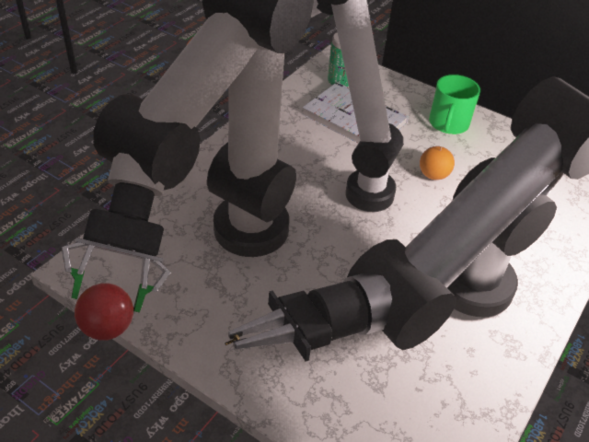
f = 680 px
Could you figure out which of point (260, 299) and the mug @ (451, 109) is farther away? The mug @ (451, 109).
Say the depth of point (109, 355). Approximately 2.02 metres.
what is distance of point (358, 155) to the camera Approximately 1.20 metres.
I want to know how far point (444, 81) is from the camera. Approximately 1.46 metres.
Is it the case that point (169, 155) is closer to the camera than point (37, 402)? Yes.
What is the distance between the mug @ (451, 109) and point (237, 167), measured point to point? Approximately 0.53 metres.
